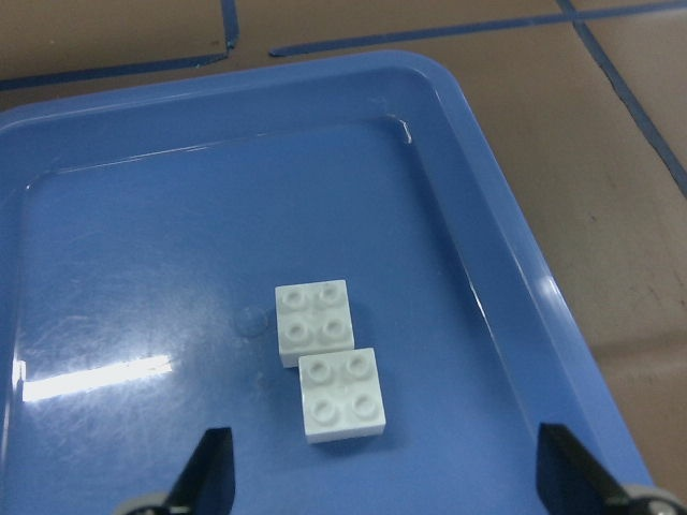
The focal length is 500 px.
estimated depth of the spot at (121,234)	252 mm
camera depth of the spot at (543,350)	205 mm
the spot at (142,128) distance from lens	264 mm
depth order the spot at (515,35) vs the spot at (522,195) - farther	the spot at (515,35)
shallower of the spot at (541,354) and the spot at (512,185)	the spot at (541,354)
